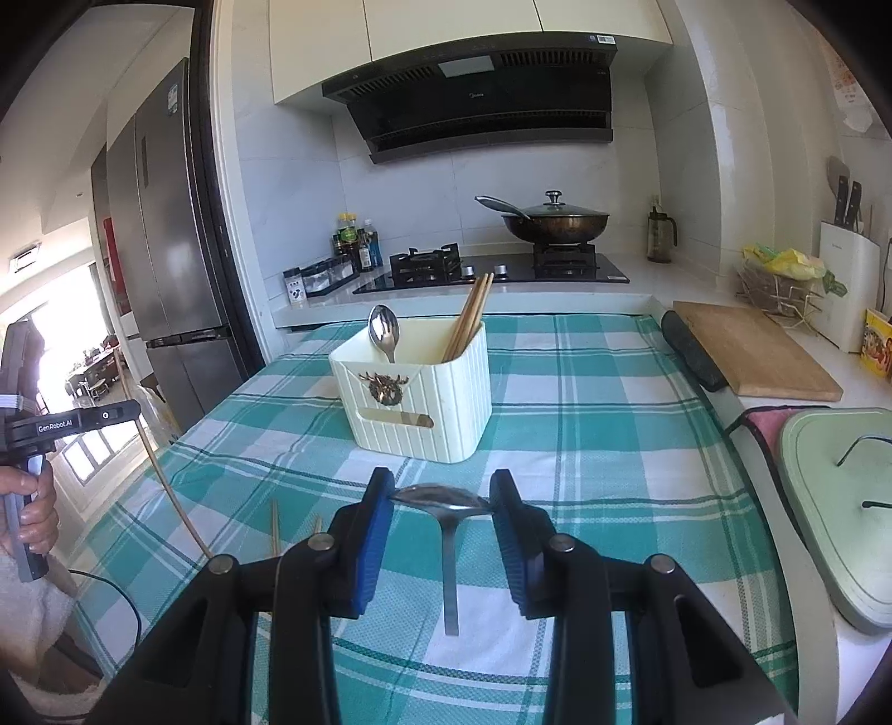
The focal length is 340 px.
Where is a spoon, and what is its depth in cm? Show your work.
Location: (382, 320)
Opposite edges: (383, 305), (383, 352)
Apparent span = 352 − 305 = 47 px
Physical span ≈ 6.5 cm
Distance from the camera = focal length × physical span / apparent span = 340 × 6.5 / 47 = 47.0 cm
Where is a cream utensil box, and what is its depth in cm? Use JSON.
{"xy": [419, 406], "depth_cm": 34.7}
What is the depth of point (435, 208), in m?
1.208
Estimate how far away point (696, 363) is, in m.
0.388
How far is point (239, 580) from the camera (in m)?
0.062
